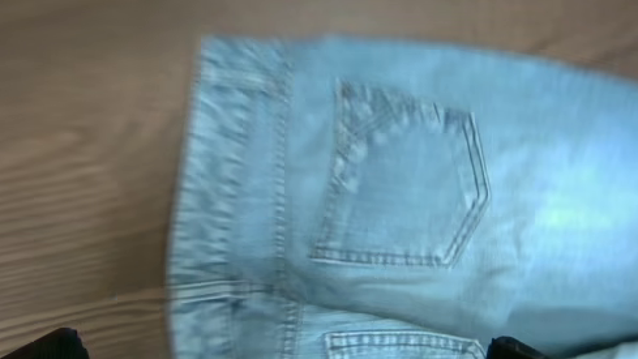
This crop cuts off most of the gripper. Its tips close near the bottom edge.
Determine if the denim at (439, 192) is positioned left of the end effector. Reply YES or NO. NO.
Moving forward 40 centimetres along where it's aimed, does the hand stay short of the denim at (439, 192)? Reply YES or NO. NO.
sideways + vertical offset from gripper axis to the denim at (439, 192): Right: 11.7 centimetres, down: 6.4 centimetres.
